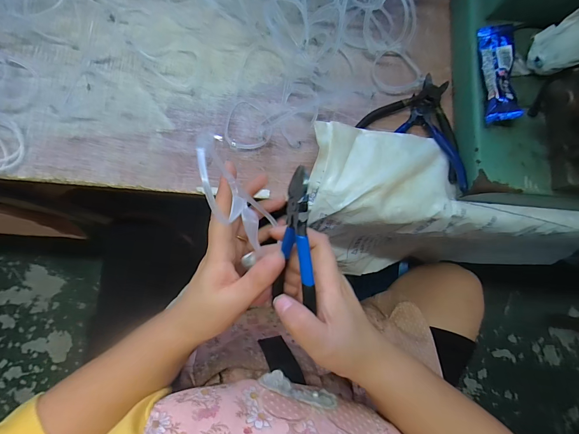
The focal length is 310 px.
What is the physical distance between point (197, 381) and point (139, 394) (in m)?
0.094

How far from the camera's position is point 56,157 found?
0.337 m

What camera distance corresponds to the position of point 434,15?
0.393m

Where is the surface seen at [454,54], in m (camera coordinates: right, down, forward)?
(0.198, -0.195, 0.373)

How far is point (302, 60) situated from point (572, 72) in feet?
0.929

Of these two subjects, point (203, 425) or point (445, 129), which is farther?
point (445, 129)

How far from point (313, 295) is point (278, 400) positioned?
0.103 meters

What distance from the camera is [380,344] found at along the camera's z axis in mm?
243

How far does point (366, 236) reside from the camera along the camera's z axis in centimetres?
51.0

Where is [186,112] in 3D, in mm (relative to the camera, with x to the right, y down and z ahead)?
(-117, -119, 354)

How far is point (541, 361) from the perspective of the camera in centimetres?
104.4

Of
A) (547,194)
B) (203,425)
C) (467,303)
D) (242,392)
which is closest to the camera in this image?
(203,425)

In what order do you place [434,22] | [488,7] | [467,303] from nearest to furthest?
[488,7]
[434,22]
[467,303]

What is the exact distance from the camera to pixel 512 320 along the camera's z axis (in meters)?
1.045

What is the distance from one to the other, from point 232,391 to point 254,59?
0.350 metres

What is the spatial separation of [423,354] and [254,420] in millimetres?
319

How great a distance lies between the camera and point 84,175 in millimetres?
334

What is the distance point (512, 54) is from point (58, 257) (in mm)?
1217

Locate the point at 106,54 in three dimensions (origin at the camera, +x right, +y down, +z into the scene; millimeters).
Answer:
(-217, -192, 366)

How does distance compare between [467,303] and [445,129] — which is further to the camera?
[467,303]

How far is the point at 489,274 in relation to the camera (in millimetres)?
1109

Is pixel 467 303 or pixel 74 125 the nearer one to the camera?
pixel 74 125

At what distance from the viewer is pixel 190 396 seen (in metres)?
0.248
